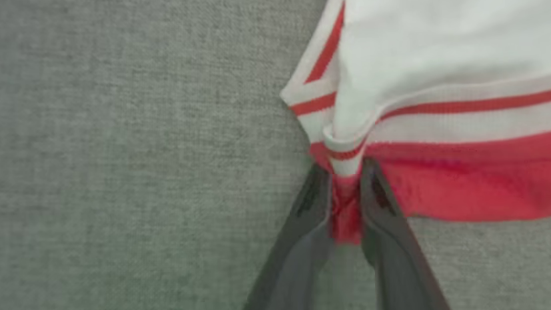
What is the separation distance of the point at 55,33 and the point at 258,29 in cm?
5.6

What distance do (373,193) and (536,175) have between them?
5.2 cm

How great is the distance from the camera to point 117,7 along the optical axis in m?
0.098

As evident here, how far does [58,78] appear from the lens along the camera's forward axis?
0.098 meters

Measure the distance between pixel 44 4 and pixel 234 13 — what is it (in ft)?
0.174

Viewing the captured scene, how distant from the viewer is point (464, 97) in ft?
0.284

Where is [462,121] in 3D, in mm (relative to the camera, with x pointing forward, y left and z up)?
(86, -54, 10)

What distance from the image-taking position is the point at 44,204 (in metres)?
0.097

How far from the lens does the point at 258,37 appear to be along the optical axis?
0.310ft

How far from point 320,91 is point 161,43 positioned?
0.046m

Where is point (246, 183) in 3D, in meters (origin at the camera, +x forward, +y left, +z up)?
(0.093, 0.008, -0.008)

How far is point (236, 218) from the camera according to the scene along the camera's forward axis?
9.3 centimetres

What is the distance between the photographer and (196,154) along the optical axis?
0.094 m

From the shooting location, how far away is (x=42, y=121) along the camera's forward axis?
97 mm

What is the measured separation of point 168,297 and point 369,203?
60 millimetres

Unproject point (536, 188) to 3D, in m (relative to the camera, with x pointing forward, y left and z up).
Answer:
(0.084, -0.076, -0.010)

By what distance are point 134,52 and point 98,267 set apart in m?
0.059

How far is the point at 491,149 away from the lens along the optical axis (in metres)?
0.084
